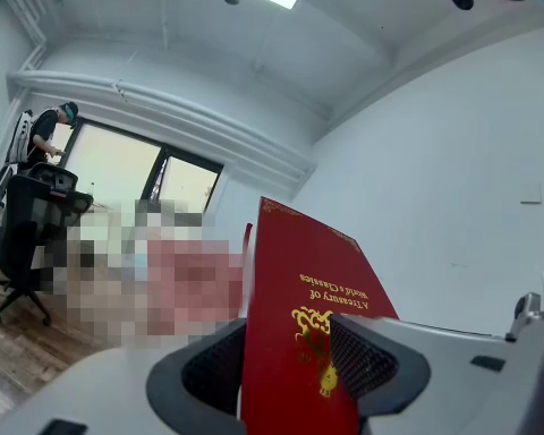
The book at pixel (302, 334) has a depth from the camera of 9 cm.
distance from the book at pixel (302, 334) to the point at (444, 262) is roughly 79 cm
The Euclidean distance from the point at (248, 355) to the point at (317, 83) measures 294 cm.
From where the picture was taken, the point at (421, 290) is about 53 cm away.
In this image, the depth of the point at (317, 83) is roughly 210 cm.
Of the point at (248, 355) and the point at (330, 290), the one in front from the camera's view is the point at (248, 355).
